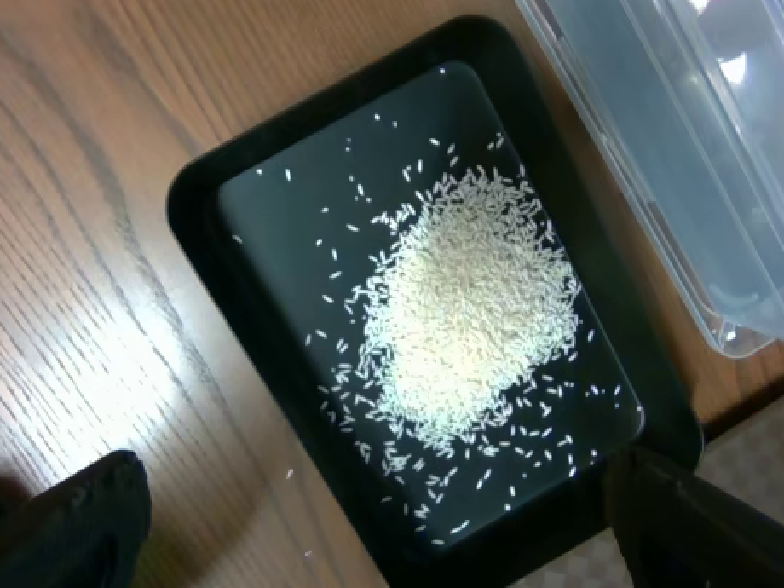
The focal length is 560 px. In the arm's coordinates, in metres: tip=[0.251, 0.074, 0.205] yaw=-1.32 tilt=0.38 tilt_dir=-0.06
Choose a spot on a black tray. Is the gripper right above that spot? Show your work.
Black tray: pixel (450, 87)
Where the gripper would land: (324, 304)
Gap right in the picture ≈ 0.067 m
Gap up in the picture ≈ 0.118 m
Picture right, in the arm's axes = (cos(yaw), sin(yaw)) = (cos(-1.32), sin(-1.32)) = (0.248, -0.969)
Picture up, in the arm's axes = (-sin(yaw), cos(yaw)) = (0.969, 0.248)
Move = gap right · picture right + gap up · picture up = 0.067 · (0.248, -0.969) + 0.118 · (0.969, 0.248) = (0.131, -0.036) m
New position = tip + move = (0.251, 0.074) + (0.131, -0.036) = (0.382, 0.038) m
Length of the move = √(0.131² + (-0.036)²) = 0.136 m
Lined up (within 0.02 m)? 0.136 ≥ 0.02, so no
